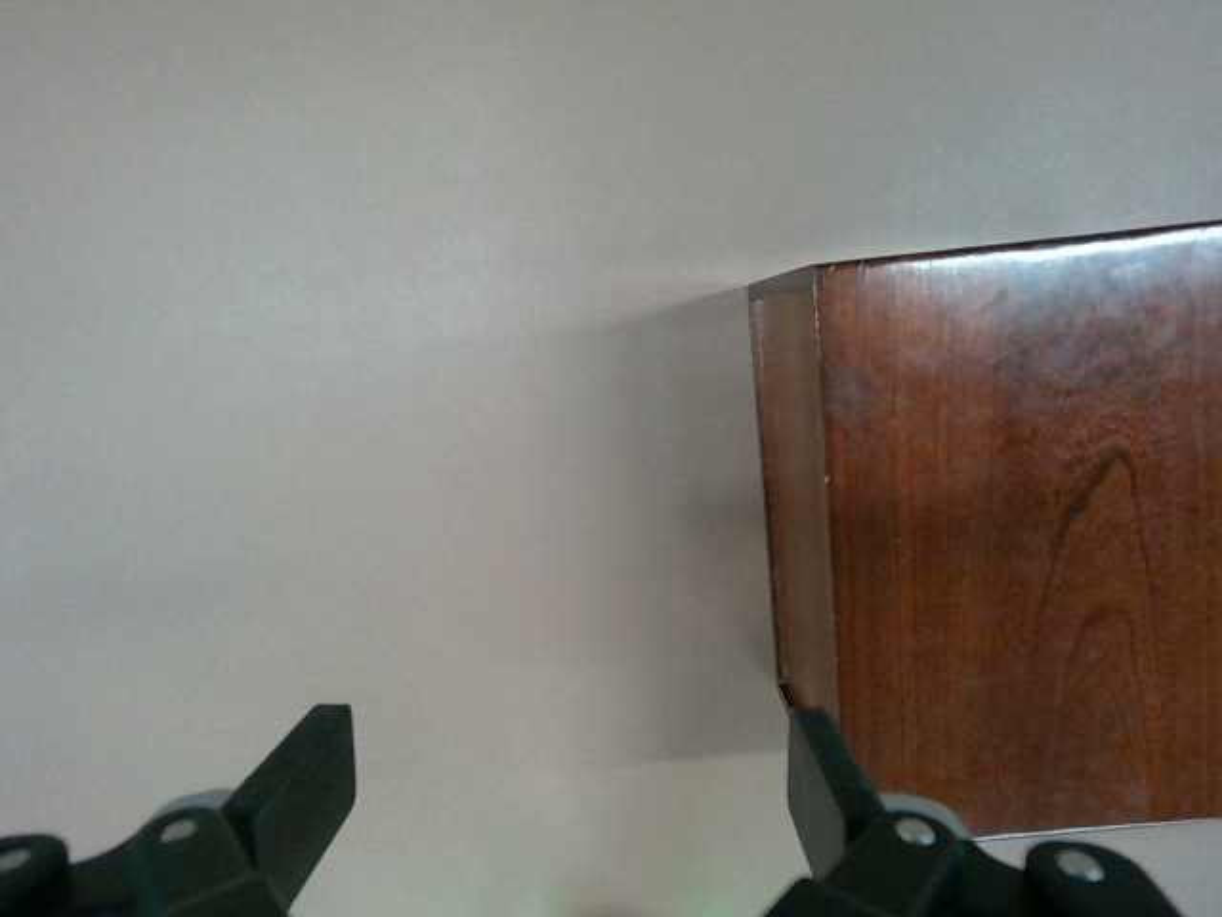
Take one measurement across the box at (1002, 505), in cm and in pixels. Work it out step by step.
Physical size ≈ 33.7 cm
Edges: (983, 248), (1026, 829)
Size in the image = √((1026 − 983)² + (829 − 248)²) = 583 px
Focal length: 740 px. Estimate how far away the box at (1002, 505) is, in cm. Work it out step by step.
Depth = focal length × physical size ÷ size in the image = 740 × 33.7 ÷ 583 = 42.8 cm
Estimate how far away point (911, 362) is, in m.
0.387
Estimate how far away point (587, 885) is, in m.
0.690
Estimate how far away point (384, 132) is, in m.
0.569
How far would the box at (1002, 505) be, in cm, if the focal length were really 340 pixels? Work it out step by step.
Depth = focal length × physical size ÷ size in the image = 340 × 33.7 ÷ 583 = 19.7 cm
